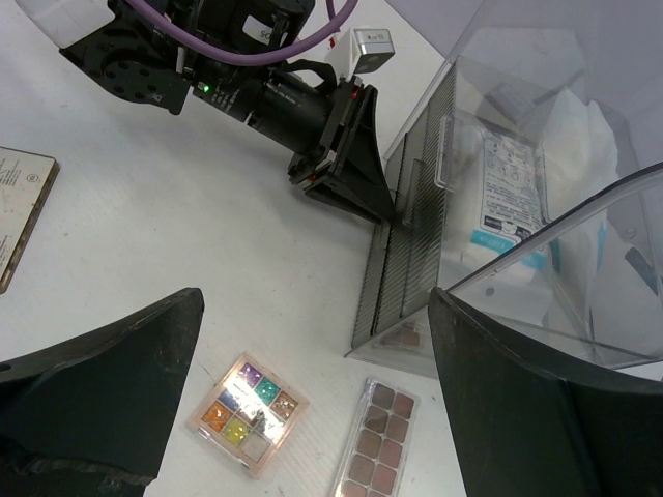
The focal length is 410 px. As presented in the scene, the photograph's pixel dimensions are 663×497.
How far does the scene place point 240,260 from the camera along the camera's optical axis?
385 millimetres

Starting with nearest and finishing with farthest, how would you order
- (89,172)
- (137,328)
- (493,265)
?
(137,328)
(493,265)
(89,172)

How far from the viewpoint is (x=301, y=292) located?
0.389 metres

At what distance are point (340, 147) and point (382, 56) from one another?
11.2 cm

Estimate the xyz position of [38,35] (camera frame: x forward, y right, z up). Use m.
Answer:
(0.425, -0.310, 0.232)

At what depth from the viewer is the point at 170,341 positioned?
4.76 inches

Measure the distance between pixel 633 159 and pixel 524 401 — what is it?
14.08 inches

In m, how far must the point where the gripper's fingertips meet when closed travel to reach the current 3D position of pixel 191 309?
0.043

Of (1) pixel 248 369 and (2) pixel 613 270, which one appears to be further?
(1) pixel 248 369

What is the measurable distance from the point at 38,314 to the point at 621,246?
0.447m

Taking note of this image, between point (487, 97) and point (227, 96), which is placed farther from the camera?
point (487, 97)

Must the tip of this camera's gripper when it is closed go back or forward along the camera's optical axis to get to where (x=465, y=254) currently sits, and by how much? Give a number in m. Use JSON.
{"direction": "forward", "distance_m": 0.132}

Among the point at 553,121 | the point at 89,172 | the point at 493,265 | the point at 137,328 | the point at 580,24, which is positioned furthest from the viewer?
the point at 89,172

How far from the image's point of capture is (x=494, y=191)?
0.991ft

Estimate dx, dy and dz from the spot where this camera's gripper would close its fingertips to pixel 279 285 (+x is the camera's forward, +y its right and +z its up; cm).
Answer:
(23.6, -4.4, -1.2)

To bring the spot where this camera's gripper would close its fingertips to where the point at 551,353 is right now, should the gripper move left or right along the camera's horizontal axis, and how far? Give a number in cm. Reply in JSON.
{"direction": "right", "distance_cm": 5.4}

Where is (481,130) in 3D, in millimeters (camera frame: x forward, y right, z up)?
(329, 122, 101)

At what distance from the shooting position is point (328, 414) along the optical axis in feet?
1.142

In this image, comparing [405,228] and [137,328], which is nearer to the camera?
[137,328]

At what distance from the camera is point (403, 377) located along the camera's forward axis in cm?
38.3

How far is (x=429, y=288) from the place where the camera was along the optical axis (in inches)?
10.21

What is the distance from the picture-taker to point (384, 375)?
0.378m

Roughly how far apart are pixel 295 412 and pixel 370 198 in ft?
0.651

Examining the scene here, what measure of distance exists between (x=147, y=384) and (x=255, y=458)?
244 mm

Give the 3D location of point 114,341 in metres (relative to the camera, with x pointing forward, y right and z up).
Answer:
(0.093, -0.050, -0.020)

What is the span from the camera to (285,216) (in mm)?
419

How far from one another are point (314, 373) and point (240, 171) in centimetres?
22.0
